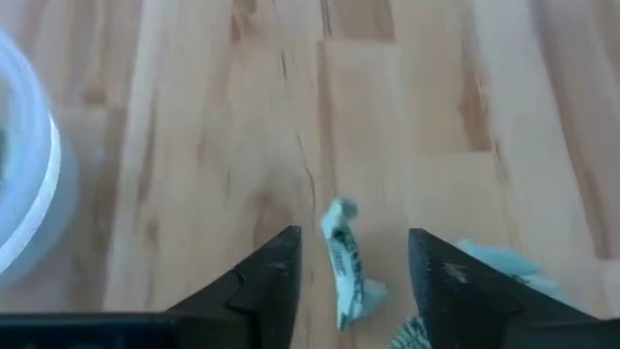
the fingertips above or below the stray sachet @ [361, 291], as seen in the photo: above
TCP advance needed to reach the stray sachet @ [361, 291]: 1.9 cm
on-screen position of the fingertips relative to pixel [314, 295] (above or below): above
